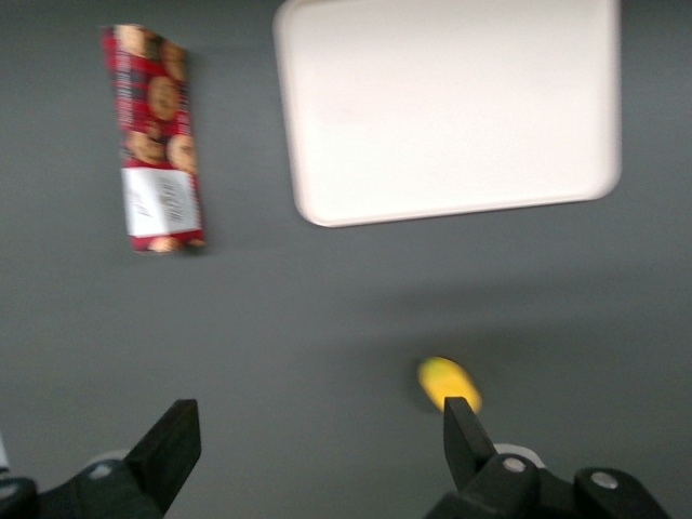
Between the spot at (234, 453) and the spot at (167, 204), the one more in the foreground is the spot at (167, 204).
Measured from the camera, the spot at (269, 354) is 559 mm away.
Looking through the camera, the spot at (448, 195) is about 516 mm away.
